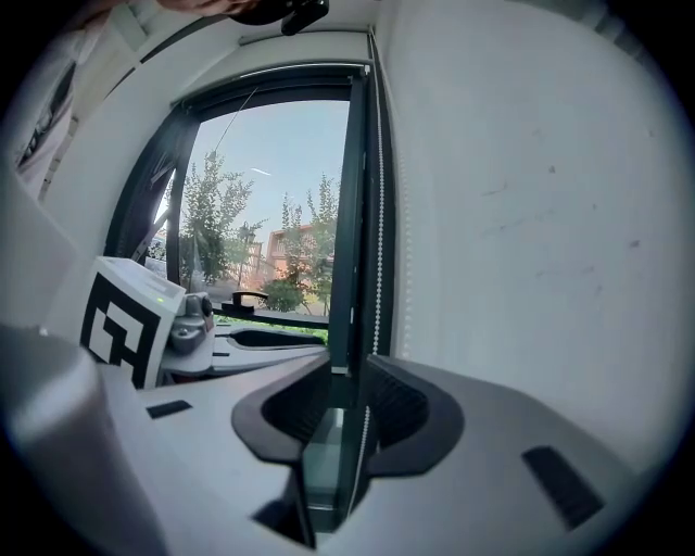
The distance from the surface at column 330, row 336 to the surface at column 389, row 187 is 230 mm.
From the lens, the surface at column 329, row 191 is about 433 mm away.
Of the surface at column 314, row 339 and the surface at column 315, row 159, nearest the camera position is the surface at column 314, row 339.
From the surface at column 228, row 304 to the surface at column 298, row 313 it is 236 mm.
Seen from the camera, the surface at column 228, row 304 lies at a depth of 455 mm.
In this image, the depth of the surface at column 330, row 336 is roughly 224 mm.
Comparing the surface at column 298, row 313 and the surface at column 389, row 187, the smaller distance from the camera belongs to the surface at column 389, row 187.
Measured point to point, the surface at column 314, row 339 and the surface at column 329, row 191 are 407 mm apart.
